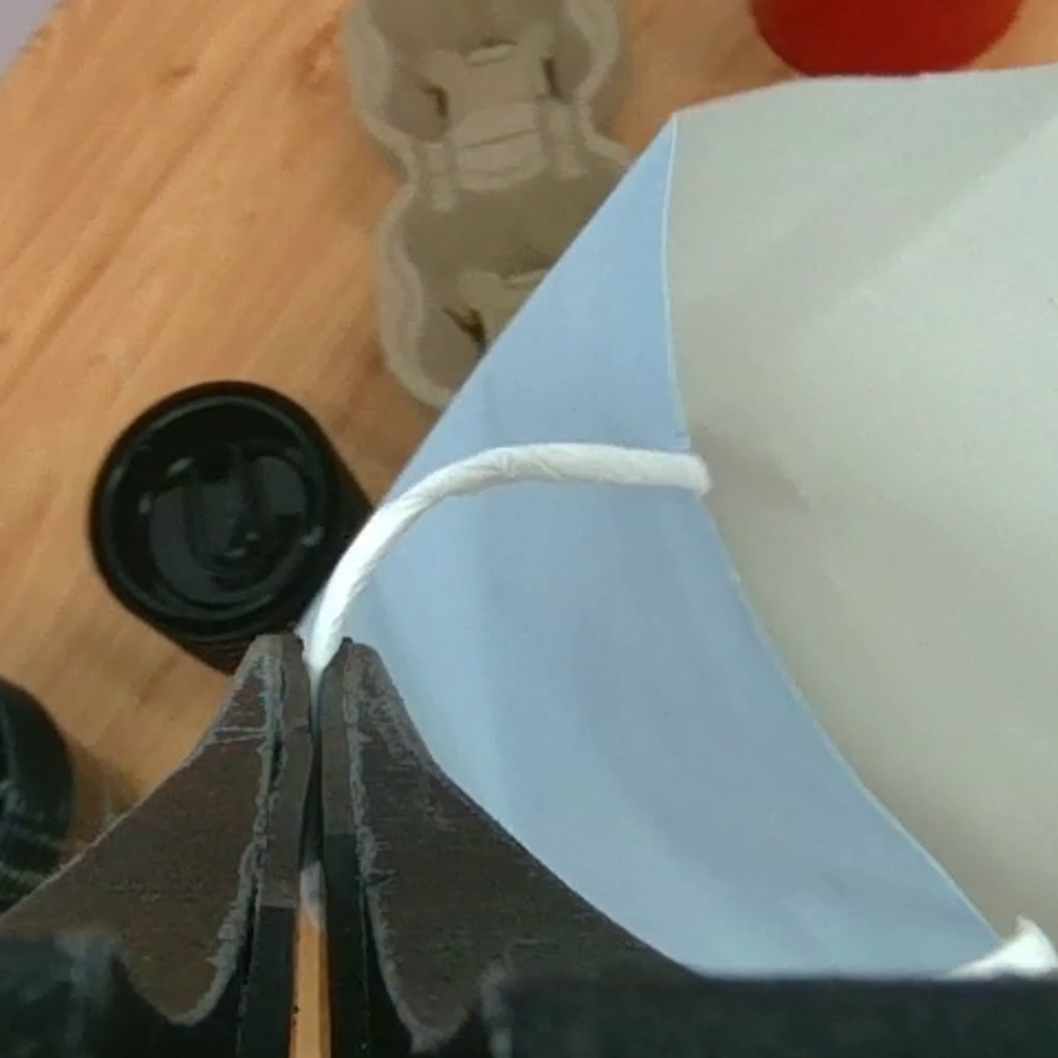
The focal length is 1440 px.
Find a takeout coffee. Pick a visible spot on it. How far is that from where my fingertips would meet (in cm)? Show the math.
Where the fingertips would meet: pixel (314, 688), depth ≈ 14.9 cm
Takeout coffee: pixel (225, 519), depth ≈ 50.0 cm
Forward = object depth - fingertip depth = 50.0 - 14.9 = 35.1 cm
Right of the fingertips ≈ -3.3 cm
Down from the fingertips ≈ -1.4 cm
Distance = sqrt(forward^2 + right^2 + down^2) = sqrt(35.1^2 + (-3.3)^2 + (-1.4)^2) = 35.3 cm
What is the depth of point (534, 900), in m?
0.083
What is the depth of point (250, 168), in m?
0.638
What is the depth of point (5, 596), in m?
0.598
